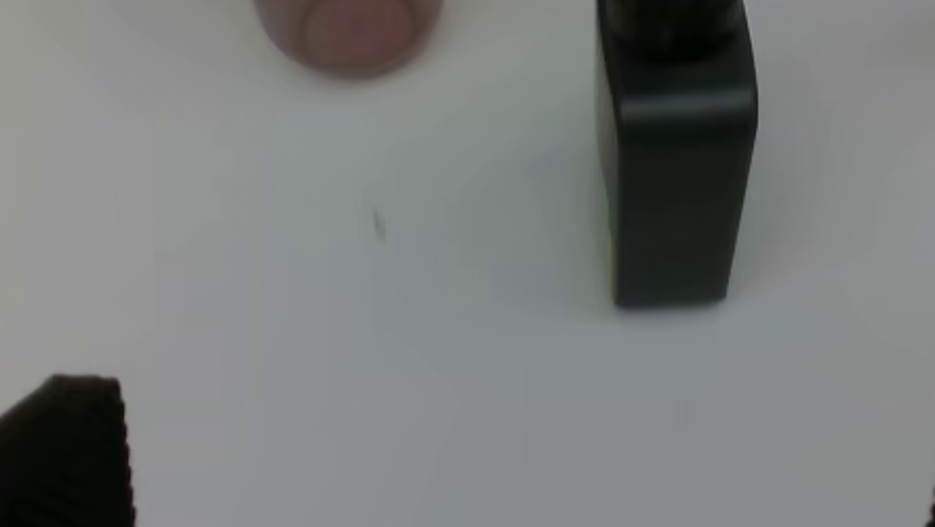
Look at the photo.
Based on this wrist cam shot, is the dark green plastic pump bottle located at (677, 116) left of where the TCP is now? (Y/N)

N

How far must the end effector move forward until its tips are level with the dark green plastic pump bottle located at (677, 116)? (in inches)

6.3

